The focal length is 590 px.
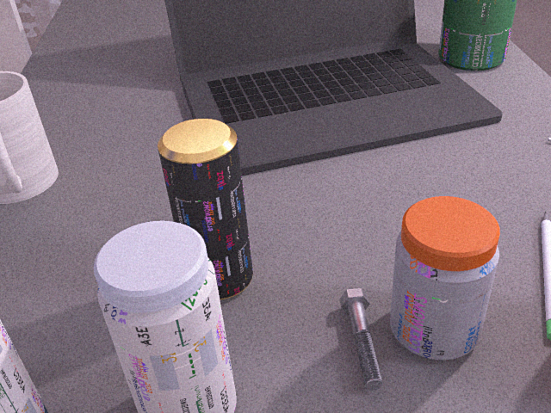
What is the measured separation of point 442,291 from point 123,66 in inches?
24.02

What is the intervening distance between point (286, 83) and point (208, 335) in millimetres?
463

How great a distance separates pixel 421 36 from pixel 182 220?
573mm

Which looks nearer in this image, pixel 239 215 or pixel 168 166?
pixel 168 166

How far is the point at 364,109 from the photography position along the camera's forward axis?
25.83 inches

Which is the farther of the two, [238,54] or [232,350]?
[238,54]

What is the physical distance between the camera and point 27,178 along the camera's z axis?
56.8cm

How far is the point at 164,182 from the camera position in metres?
0.59

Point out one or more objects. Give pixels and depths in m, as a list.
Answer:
- bolt (362, 335): 0.400 m
- laptop (316, 77): 0.725 m
- jar (443, 276): 0.348 m

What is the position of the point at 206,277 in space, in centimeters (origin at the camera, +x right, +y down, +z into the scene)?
(-3.6, 3.7, 30.5)

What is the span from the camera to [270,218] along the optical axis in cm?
53.2

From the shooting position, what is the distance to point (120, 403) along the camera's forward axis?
38.7 cm

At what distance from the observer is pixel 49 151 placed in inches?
23.26

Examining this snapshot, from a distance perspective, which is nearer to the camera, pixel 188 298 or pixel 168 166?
pixel 188 298

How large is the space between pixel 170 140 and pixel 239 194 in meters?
0.06

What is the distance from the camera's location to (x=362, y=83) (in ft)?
2.31

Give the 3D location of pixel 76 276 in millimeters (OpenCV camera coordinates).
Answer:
(-164, 58, 487)

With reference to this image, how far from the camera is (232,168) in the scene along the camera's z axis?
1.282 feet
